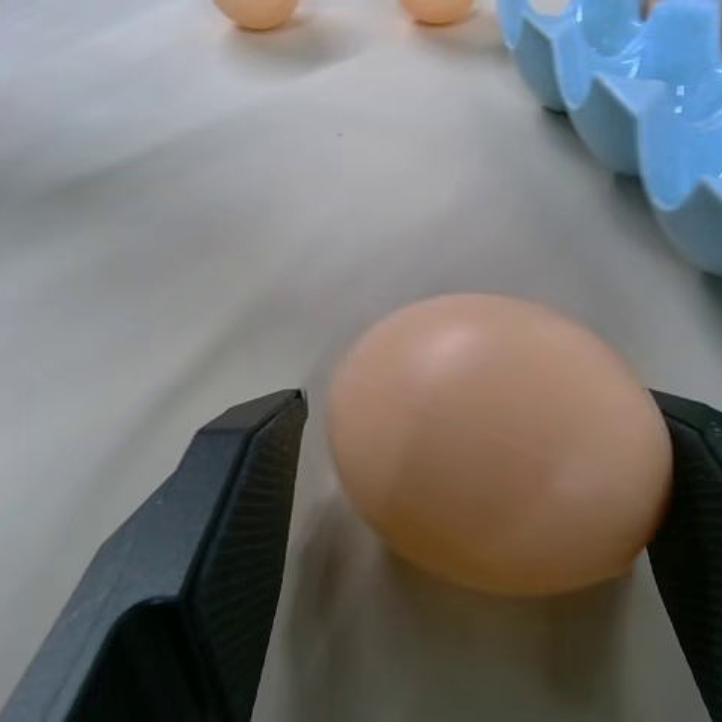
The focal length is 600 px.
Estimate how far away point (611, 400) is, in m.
0.074
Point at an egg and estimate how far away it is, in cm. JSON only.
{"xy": [501, 444], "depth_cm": 7.1}
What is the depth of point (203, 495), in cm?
6.6
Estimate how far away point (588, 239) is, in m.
0.151
